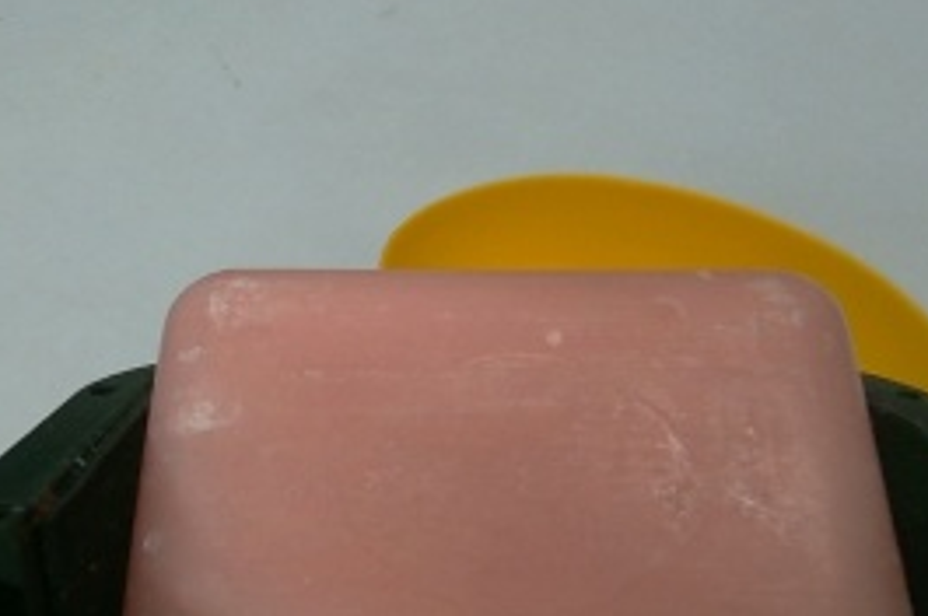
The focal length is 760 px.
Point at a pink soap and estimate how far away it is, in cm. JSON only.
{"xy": [516, 558], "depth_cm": 7.1}
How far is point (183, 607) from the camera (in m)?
0.07
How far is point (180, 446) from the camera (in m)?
0.08
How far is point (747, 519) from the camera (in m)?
0.07
